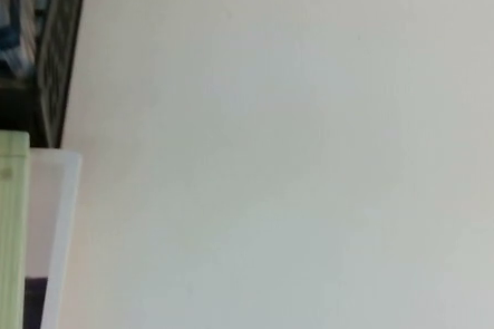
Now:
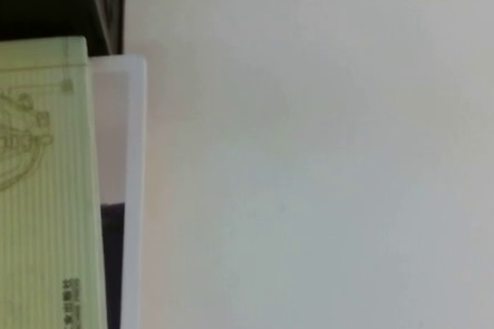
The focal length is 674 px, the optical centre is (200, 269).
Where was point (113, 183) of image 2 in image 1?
[39, 259]
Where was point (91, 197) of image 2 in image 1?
[17, 271]
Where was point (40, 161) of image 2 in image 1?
out of view
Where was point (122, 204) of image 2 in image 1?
[45, 278]
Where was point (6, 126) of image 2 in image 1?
out of view
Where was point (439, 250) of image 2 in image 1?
out of view
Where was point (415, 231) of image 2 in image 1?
[305, 322]
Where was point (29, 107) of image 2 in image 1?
out of view
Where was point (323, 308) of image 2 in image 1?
out of view
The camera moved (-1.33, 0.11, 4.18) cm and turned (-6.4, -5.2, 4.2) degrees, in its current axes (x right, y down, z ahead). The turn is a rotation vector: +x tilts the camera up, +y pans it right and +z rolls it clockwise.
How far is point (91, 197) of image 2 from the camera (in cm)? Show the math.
In image 1: (17, 271)
Lens distortion: small
With the camera's turn undone = (17, 271) rotated by (6.4, 5.2, -4.2) degrees = (78, 207)
Disparity in x = 78 - 91 = -13 px
Pixels from centre = 78 - 200 = -122 px
Depth = (focal length * move right - pixels from centre * move ahead) / disparity = (674 * (-1.33) - (-122) * 4.18) / (-13) = (-896.42 - (-509.96)) / (-13) = -386.46 / (-13) = 29.7 cm
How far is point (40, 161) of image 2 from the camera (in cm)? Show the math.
In image 1: out of view, so can't triangulate
Depth by eye ≈ 30.5 cm
